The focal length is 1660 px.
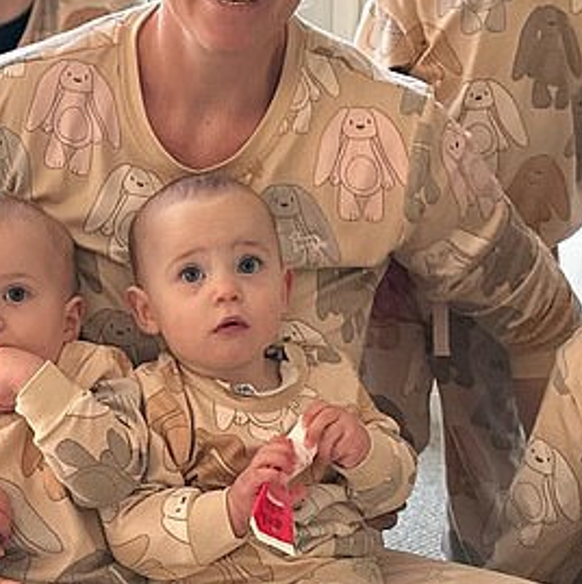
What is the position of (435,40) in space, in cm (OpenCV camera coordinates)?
(17, -30, 199)

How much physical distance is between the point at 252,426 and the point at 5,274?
26 cm

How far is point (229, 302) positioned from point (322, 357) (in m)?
0.15

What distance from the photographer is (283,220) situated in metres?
1.58

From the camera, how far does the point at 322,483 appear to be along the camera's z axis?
1494mm

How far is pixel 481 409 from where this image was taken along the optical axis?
2.02 meters

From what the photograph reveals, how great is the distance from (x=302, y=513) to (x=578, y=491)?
0.30m

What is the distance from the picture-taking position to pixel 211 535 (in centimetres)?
142

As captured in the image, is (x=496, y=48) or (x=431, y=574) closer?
(x=431, y=574)

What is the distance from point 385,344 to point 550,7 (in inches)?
17.6

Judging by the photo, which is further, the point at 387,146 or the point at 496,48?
the point at 496,48

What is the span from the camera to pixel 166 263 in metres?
1.49

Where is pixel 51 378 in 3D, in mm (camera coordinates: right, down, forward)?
(-205, 74, 1413)

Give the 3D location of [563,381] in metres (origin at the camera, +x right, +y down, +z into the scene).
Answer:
(0.26, 0.09, 1.61)

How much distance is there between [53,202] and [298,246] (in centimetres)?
24

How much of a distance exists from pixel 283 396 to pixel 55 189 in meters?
0.30

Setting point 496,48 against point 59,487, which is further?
point 496,48

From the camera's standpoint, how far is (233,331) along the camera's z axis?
1469 millimetres

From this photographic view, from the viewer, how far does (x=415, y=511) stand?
96.5 inches

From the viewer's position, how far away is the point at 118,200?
5.11ft

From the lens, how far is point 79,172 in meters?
1.56
